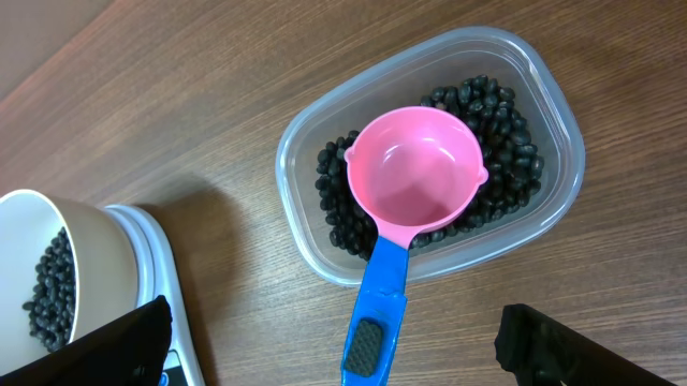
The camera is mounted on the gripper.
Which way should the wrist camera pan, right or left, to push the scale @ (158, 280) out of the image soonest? right
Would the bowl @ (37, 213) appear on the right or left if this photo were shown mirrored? right
